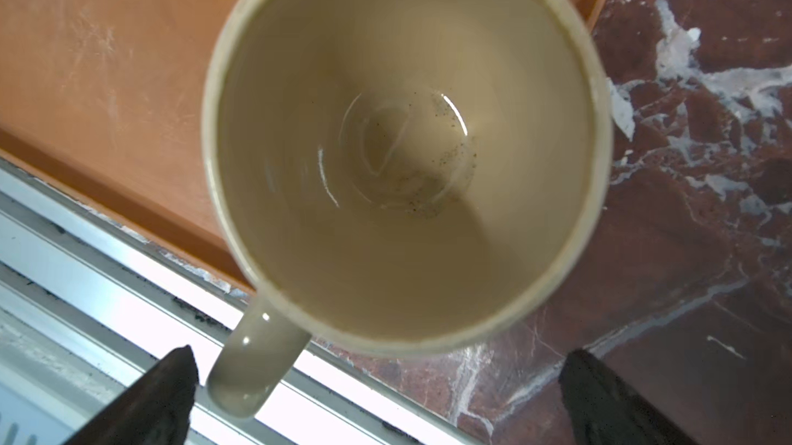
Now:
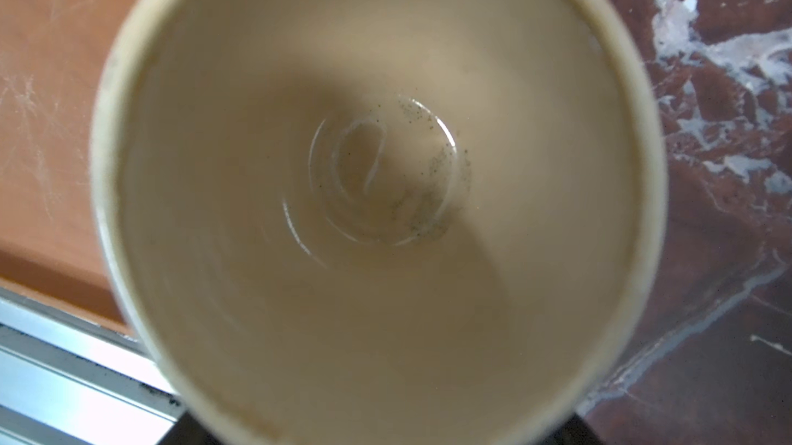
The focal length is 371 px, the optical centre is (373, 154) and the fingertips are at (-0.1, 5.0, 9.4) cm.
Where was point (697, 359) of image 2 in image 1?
[656, 348]
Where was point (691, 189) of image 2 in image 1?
[672, 199]
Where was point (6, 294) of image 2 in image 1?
[72, 206]
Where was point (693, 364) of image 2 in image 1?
[652, 353]
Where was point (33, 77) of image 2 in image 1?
[114, 26]
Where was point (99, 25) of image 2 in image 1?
out of view
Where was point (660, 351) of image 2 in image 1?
[623, 337]
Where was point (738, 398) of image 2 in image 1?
[688, 388]
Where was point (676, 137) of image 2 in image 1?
[664, 151]
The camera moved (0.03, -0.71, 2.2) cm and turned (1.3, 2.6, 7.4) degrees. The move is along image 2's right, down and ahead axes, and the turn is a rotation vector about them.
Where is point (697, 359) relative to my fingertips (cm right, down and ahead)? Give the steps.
Same point in image 1: (656, 348)
Lens distortion: small
With the camera's turn undone = (656, 348) rotated by (-1.3, -2.6, -7.4) degrees = (655, 316)
Shift in y = 316 - 359 = -43 px
Pixels from centre = 316 - 154 = 162 px
Depth = (focal length * move down - pixels from centre * move ahead) / shift = (371 * (-0.71) - 162 * 2.2) / (-43) = (-263.41 - 356.4) / (-43) = -619.81 / (-43) = 14.4 cm
Right of the camera ~ 12.7 cm
Down from the camera ~ 7.4 cm
From the fingertips = (right, down, depth) - fingertips = (12.7, 7.4, 14.4) - (-0.1, 5.0, 9.4) = (12.8, 2.4, 5.0) cm
Between the fingers? no
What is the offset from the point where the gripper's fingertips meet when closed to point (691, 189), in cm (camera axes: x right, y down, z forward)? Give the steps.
Same point in image 1: (672, 199)
Lens distortion: small
With the camera's turn undone = (672, 199) rotated by (-1.3, -2.6, -7.4) degrees = (649, 169)
Shift in x = 649 - 691 = -42 px
Pixels from centre = 649 - 373 = 276 px
Depth = (focal length * move right - pixels from centre * move ahead) / shift = (371 * 0.03 - 276 * 2.2) / (-42) = (11.13 - 607.2) / (-42) = -596.07 / (-42) = 14.2 cm
Right of the camera ~ 12.3 cm
Down from the camera ~ 1.2 cm
From the fingertips = (right, down, depth) - fingertips = (12.3, 1.2, 14.2) - (-0.1, 5.0, 9.4) = (12.4, -3.8, 4.8) cm
Between the fingers? no
